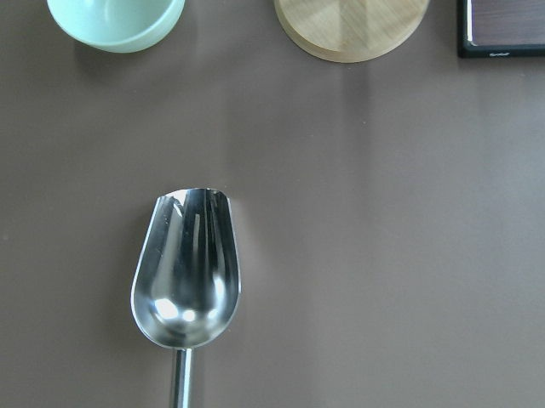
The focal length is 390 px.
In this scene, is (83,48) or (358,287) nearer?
(358,287)

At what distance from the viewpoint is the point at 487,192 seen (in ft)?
1.115

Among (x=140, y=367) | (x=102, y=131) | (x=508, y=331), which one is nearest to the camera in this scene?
(x=508, y=331)

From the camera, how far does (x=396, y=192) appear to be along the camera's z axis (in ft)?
1.151

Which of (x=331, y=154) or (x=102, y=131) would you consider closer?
(x=331, y=154)

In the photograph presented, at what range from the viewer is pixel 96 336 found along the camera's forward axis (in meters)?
0.378

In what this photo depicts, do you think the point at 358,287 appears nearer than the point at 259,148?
Yes

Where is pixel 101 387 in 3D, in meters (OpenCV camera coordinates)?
(-0.163, 0.176, 0.374)

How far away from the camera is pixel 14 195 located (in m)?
0.403

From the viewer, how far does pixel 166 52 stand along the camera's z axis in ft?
1.286

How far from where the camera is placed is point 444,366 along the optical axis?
0.334 meters

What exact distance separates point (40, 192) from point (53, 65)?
0.133 m

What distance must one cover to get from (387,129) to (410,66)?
62 mm

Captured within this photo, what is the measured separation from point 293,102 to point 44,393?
0.371m

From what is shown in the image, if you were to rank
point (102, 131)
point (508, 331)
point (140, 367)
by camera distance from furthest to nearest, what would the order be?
point (102, 131)
point (140, 367)
point (508, 331)

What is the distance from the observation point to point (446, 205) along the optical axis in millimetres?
344

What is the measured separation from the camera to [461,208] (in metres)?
0.342

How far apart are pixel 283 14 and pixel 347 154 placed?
0.145 meters

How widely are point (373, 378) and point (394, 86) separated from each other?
261 mm

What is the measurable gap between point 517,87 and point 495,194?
0.318 feet

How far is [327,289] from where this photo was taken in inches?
13.87

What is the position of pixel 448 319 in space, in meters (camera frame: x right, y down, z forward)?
(0.149, 0.100, 0.336)

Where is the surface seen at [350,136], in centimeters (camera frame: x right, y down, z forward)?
(7.0, -6.1, 36.0)
